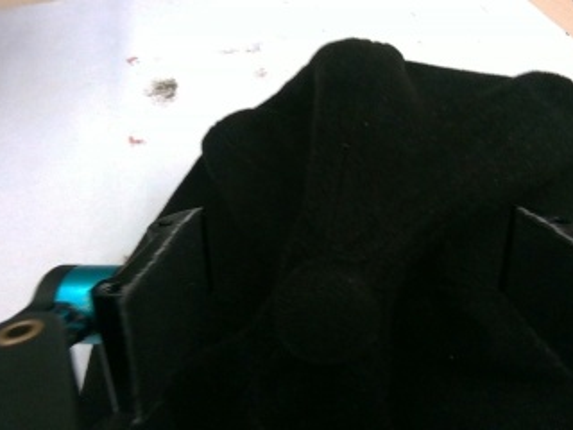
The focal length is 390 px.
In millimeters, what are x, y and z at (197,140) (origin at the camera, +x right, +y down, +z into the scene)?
(-58, -49, 262)

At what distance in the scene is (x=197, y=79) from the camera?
0.992 ft

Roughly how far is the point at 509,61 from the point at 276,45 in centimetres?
18.7

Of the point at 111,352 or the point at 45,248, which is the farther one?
the point at 45,248

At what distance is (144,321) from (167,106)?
9.54 inches

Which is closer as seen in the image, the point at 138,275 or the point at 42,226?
the point at 138,275

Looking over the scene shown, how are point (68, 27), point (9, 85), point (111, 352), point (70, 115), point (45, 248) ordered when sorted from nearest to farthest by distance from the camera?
1. point (111, 352)
2. point (45, 248)
3. point (70, 115)
4. point (9, 85)
5. point (68, 27)

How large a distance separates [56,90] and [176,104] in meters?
0.098

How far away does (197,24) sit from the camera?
13.87 inches

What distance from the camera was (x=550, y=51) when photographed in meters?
0.297

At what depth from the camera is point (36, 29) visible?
0.362 meters

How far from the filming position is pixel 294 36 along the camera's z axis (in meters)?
0.330

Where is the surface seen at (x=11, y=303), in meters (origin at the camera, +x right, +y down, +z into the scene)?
(-0.135, 0.044, 0.201)

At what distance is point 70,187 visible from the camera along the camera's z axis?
245mm

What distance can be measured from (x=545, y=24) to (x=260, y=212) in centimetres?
33.7

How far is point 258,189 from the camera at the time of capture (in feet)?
0.501

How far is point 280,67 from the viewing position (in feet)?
1.003
